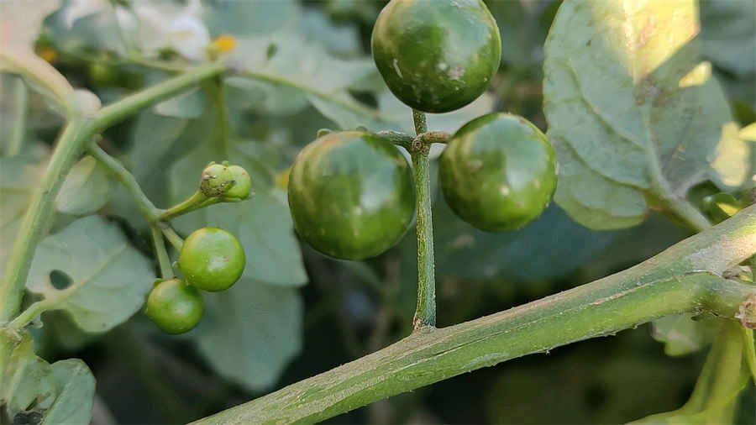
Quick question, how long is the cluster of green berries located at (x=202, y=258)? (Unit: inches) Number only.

0.6

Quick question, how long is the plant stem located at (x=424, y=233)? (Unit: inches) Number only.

0.7

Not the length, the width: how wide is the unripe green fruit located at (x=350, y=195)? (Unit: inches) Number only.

0.4

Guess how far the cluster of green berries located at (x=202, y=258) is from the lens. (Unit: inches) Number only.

4.0

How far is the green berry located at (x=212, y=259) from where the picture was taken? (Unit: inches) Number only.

4.0

